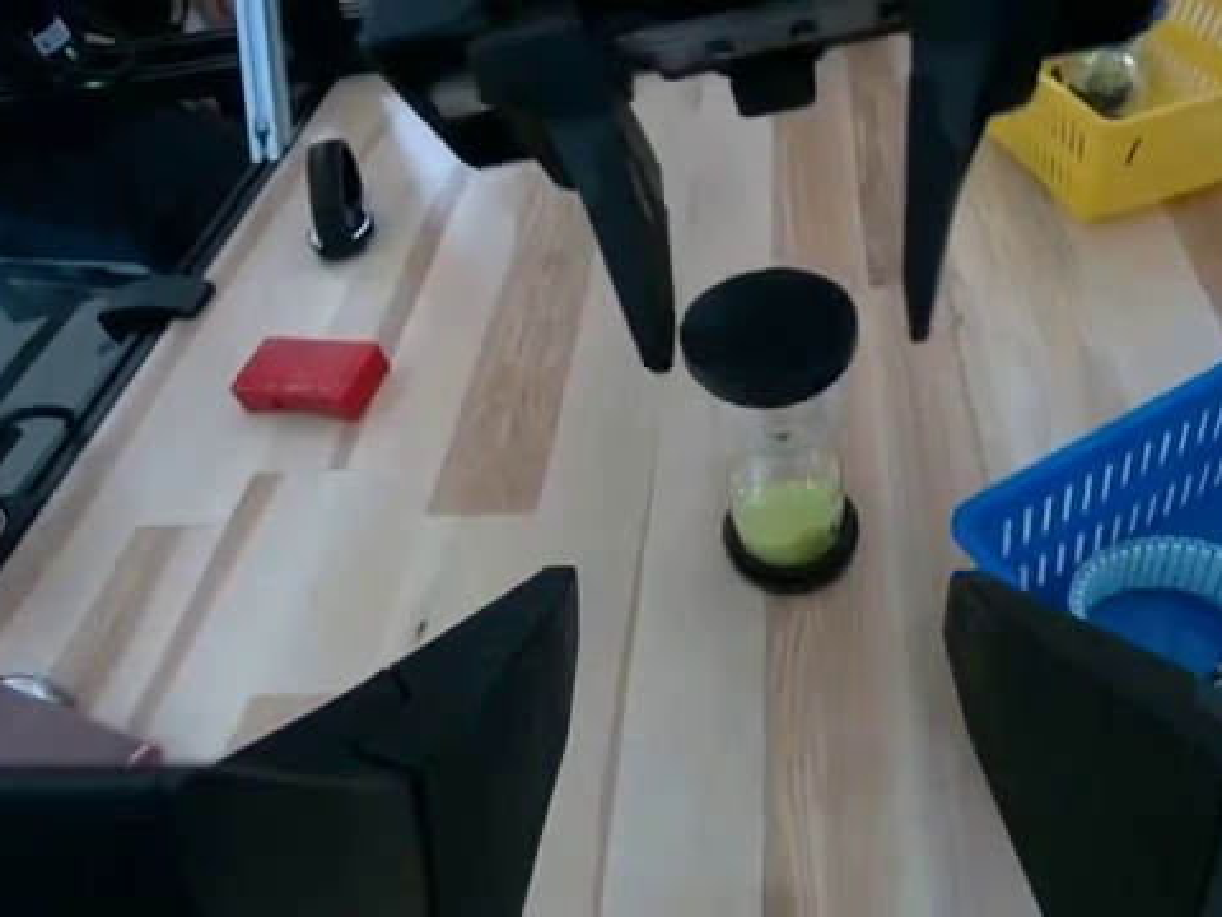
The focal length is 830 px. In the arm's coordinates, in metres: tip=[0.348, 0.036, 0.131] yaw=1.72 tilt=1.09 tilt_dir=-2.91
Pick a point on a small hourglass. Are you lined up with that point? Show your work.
Small hourglass: at (767, 436)
Going straight down, the gripper lands at: (812, 897)
Error right in the picture ≈ 0.000 m
Error up in the picture ≈ 0.102 m
Picture right, in the arm's axes = (cos(yaw), sin(yaw)) = (cos(1.72), sin(1.72)) = (-0.149, 0.989)
Picture up, in the arm's axes = (-sin(yaw), cos(yaw)) = (-0.989, -0.149)
Move = error right * picture right + error up * picture up = 0.000 * (-0.149, 0.989) + 0.102 * (-0.989, -0.149) = (-0.101, -0.015) m
Goal = tip + move = (0.348, 0.036) + (-0.101, -0.015) = (0.247, 0.021) m
Length of the move = sqrt((-0.101)^2 + (-0.015)^2) = 0.102 m
Lined up (within 0.02 m)? 0.102 >= 0.02, so no
